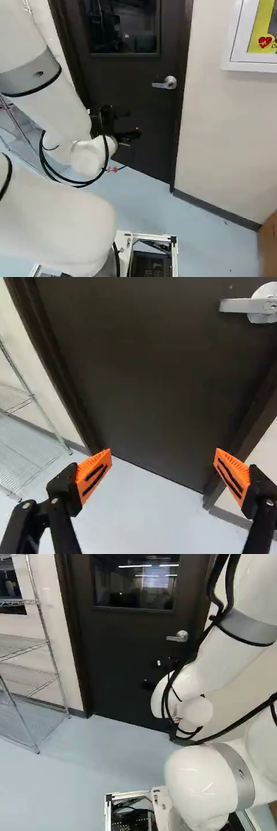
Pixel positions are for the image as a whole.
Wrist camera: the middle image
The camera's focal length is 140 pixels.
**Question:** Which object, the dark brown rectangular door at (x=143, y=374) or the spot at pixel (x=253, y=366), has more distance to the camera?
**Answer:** The dark brown rectangular door at (x=143, y=374) sits farther back.

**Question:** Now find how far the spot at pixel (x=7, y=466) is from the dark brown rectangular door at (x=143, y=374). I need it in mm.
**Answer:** Looks like 1375 millimeters.

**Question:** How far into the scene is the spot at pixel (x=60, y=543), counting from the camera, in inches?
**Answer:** Maybe 3.3 inches.

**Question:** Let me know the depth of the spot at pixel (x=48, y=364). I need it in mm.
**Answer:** About 680 millimeters from the camera.

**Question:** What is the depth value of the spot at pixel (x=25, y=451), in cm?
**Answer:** Roughly 134.1 centimeters from the viewpoint.

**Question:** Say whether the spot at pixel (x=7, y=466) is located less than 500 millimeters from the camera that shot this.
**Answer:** Nope.

